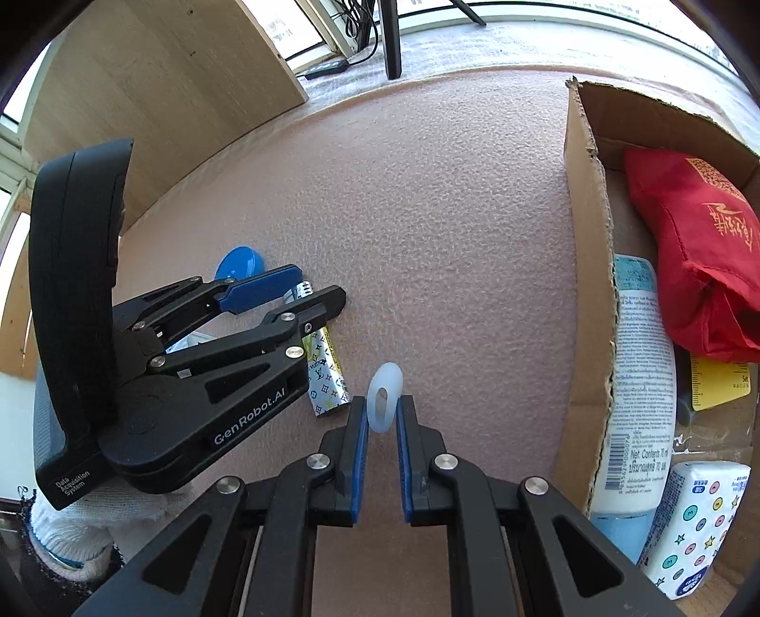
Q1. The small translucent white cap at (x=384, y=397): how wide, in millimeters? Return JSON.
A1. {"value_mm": 13}

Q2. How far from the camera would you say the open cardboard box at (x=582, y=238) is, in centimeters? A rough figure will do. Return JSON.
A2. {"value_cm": 11}

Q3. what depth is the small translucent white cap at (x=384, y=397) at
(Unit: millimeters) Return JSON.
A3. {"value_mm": 116}

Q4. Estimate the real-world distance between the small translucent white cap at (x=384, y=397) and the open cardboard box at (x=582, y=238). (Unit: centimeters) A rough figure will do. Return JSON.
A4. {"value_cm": 12}

